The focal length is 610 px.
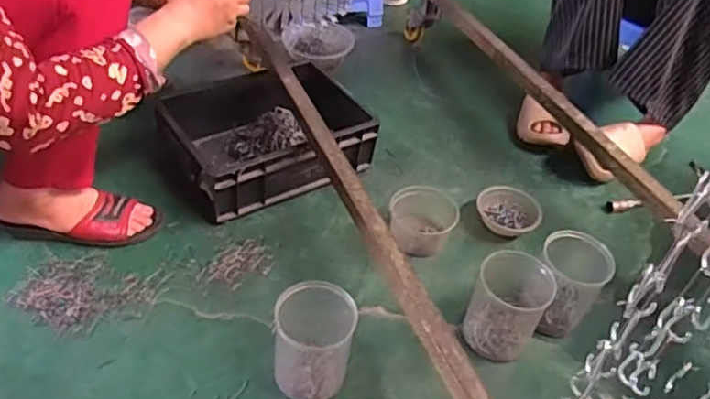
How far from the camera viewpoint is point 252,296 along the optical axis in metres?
0.939

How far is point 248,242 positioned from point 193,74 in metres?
0.505

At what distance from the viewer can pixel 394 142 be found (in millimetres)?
1229

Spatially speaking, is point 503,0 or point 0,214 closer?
point 0,214

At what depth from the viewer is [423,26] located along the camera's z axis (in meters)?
1.531

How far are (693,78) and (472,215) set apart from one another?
0.503 m

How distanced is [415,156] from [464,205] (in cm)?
14.7

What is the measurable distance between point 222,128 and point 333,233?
0.345 meters

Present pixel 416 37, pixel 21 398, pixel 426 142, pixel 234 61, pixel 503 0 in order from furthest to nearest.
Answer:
pixel 503 0 → pixel 416 37 → pixel 234 61 → pixel 426 142 → pixel 21 398

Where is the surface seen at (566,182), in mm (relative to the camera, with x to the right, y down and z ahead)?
(421, -34, 1208)

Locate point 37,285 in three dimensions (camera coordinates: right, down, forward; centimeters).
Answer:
(-46.7, 12.7, 90.5)

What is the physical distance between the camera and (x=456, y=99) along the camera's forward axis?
1388mm

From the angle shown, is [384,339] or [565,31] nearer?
[384,339]

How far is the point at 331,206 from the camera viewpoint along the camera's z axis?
43.29 inches

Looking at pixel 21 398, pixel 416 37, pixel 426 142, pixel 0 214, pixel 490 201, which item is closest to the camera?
pixel 21 398

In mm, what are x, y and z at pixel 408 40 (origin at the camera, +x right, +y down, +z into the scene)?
(136, -405, 1558)

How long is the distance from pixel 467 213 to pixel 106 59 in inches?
25.98

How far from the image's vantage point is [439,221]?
3.503ft

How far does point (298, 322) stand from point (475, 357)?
0.269 metres

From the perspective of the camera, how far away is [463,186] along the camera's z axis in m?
1.166

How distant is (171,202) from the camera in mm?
1059

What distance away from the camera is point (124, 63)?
751 millimetres

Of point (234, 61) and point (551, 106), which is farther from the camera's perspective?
point (234, 61)
